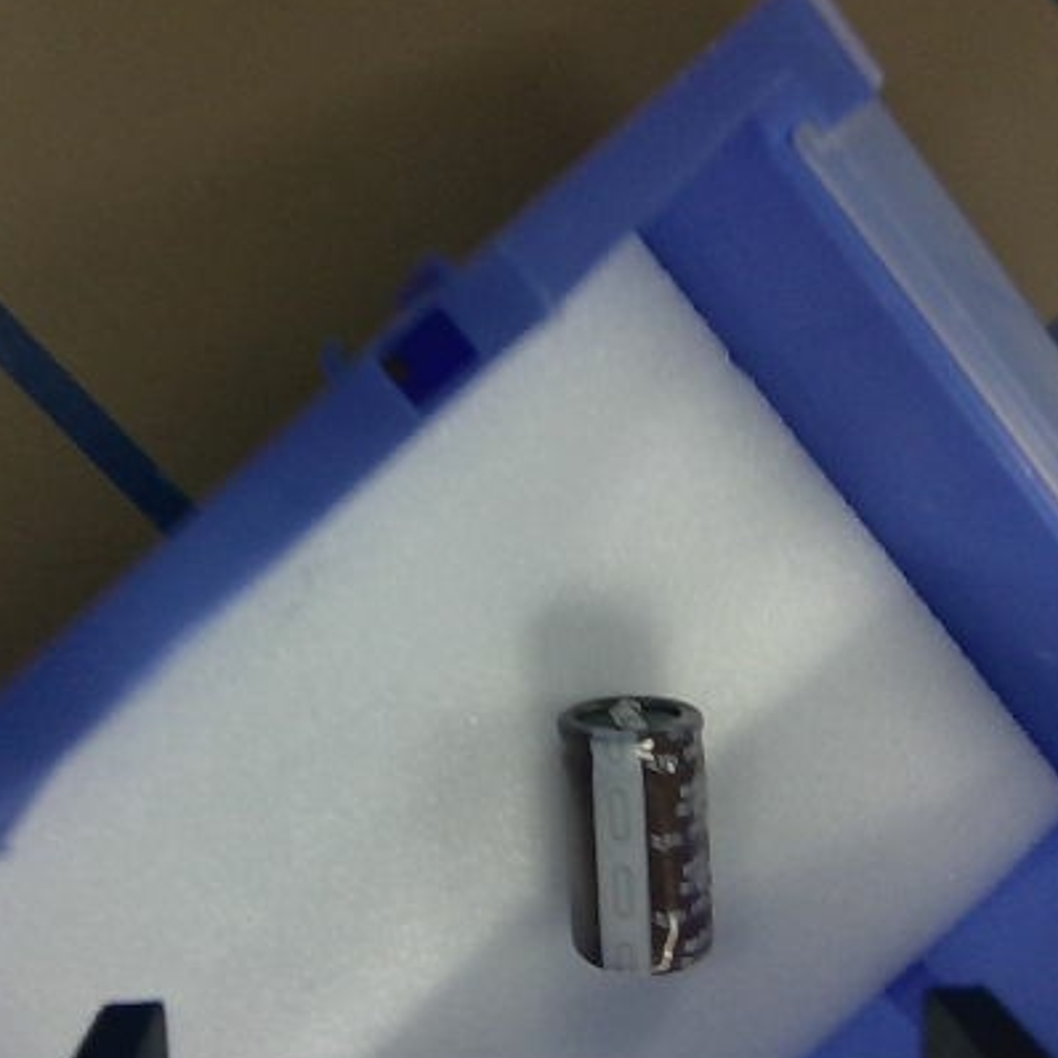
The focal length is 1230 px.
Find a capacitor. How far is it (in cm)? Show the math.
Position in the image: (631, 748)
Edges: (629, 696), (642, 972)
Size in pixels = sqrt((642 - 629)**2 + (972 - 696)**2) = 276 px
Real size ~ 6.2 cm
Distance from the camera = focal length * real size / size in pixels = 1230 * 6.2 / 276 = 27.6 cm
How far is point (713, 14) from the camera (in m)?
0.276
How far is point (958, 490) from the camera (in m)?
0.249
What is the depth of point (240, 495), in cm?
16.5
